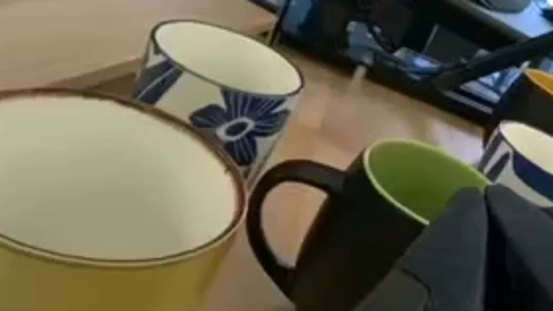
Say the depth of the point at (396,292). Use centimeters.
It's 6.8 centimeters away.
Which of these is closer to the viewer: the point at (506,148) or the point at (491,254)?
The closer one is the point at (491,254).
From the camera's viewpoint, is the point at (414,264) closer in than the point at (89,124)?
yes
